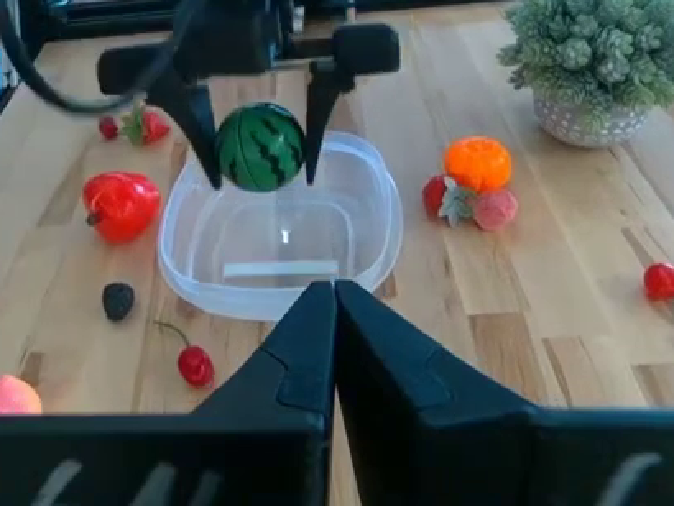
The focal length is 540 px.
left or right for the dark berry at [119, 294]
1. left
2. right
1.

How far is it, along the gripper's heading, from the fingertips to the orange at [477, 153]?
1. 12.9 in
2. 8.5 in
1.

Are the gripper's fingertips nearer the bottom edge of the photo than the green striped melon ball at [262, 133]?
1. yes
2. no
1.

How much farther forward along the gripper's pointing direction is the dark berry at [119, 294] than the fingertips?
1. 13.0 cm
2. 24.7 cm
2.

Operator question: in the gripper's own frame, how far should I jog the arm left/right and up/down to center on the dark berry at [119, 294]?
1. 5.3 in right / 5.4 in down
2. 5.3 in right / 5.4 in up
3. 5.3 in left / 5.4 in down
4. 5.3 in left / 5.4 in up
3.

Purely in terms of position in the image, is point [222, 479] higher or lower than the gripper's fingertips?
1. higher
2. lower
2.

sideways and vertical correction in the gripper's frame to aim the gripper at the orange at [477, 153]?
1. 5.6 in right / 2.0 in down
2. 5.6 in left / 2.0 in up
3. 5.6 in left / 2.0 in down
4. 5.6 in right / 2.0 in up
1.

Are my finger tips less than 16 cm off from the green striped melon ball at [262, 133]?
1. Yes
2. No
2.

